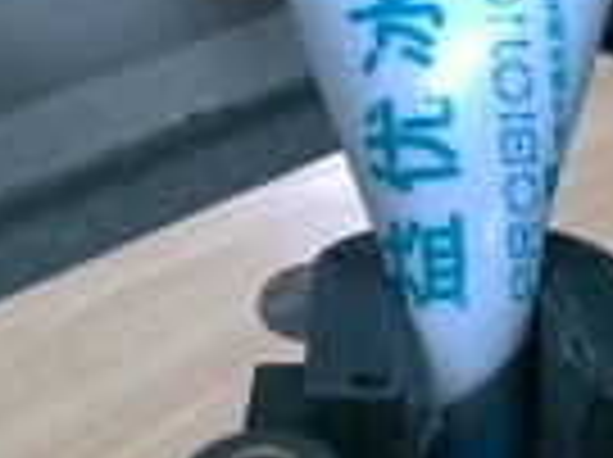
camera to the toothpaste tube located at column 465, row 56 distance pls
Answer:
8.1 centimeters
Let me know the depth of the surface at column 533, row 283.
Answer:
9.0 centimeters
Can you tell me whether the surface at column 474, row 170 or the surface at column 183, row 138 is closer to the camera?
Answer:
the surface at column 474, row 170
What's the distance to the surface at column 583, row 342 from the camera position?
Answer:
8.2 centimeters
Compare the depth of the surface at column 97, row 405 and the surface at column 306, row 183; which is closer to the camera?
Answer:
the surface at column 97, row 405
If I'm looking through this camera, how far away is the surface at column 43, row 287?
Answer:
46.7 centimeters
